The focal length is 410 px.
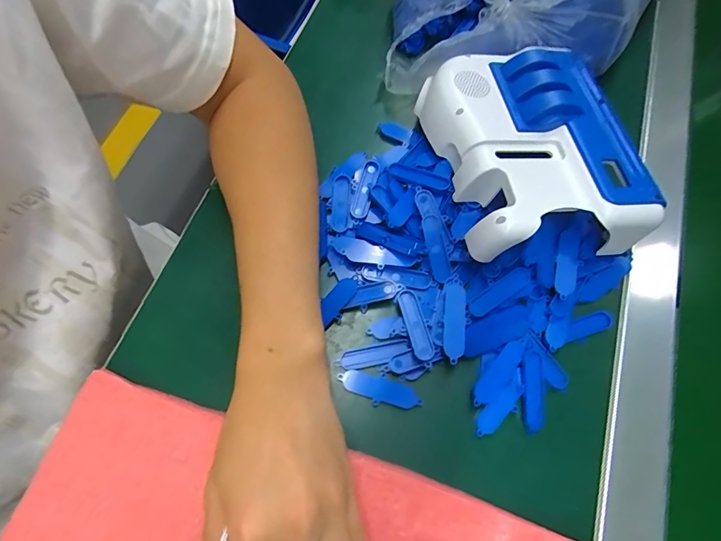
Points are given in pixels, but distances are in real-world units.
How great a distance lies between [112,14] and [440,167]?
0.23m

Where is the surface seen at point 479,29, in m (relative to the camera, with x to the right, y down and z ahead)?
(0.096, -0.195, 0.328)

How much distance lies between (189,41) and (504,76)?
231 millimetres

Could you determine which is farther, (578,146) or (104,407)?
(578,146)

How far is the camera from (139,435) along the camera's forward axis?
0.26m

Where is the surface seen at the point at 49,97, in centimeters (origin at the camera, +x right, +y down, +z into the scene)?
(-16.0, -8.9, 20.8)

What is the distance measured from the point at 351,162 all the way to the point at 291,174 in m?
0.08

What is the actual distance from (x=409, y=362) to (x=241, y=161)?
0.18 m

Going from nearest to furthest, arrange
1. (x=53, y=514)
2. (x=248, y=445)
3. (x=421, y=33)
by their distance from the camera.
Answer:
1. (x=248, y=445)
2. (x=53, y=514)
3. (x=421, y=33)

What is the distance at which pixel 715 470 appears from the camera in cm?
67.8

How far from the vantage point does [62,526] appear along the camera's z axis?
241mm

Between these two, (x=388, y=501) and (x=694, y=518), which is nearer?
(x=388, y=501)

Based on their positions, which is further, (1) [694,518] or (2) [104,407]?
(1) [694,518]

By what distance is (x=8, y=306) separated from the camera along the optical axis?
0.26m

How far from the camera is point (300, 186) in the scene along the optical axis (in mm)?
282

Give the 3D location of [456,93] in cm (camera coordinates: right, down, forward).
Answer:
(7.3, -13.4, 30.9)

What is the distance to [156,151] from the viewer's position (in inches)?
24.48

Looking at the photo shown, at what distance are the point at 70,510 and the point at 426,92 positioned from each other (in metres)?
0.38

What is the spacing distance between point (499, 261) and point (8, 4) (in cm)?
30.1

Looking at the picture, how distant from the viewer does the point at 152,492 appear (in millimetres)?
250

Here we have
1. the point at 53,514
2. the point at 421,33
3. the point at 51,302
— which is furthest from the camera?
the point at 421,33

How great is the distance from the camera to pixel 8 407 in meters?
0.29

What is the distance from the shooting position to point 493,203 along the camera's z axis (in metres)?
0.30
